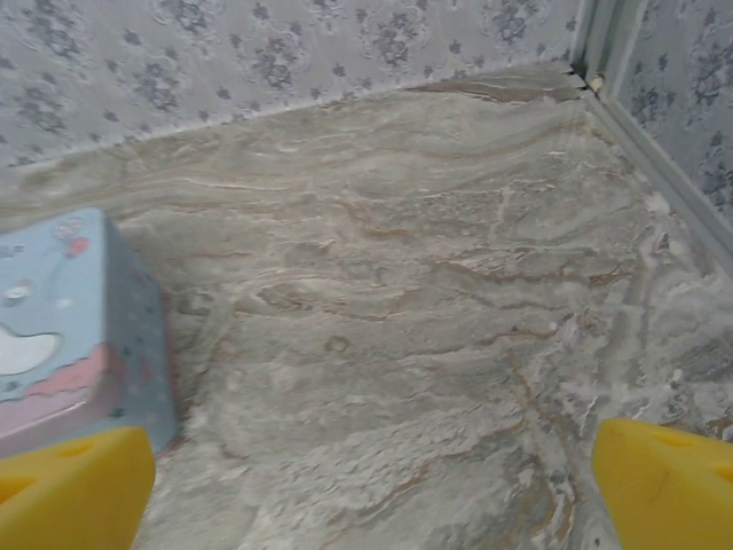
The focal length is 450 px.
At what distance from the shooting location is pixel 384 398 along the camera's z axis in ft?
0.789

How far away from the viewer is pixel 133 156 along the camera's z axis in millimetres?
418

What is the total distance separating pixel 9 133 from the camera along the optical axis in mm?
440

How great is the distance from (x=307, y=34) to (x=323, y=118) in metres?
0.077

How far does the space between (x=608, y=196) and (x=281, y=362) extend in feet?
0.810

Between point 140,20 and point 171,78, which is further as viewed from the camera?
point 171,78

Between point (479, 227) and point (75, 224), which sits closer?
point (75, 224)

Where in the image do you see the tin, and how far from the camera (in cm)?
(57, 332), 20.0 cm

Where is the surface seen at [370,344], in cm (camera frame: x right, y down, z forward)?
(0.1, 4.0, 26.2)

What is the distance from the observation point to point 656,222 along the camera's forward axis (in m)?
0.290

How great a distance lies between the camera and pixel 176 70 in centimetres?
41.6

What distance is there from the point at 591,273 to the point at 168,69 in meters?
0.401

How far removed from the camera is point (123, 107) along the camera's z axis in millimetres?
434

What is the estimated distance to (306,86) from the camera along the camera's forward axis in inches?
17.47

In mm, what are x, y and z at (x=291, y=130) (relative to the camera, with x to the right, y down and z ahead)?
(-70, -133, 409)

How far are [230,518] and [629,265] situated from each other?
0.866ft

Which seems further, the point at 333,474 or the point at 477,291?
the point at 477,291

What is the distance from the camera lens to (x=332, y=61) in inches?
16.89
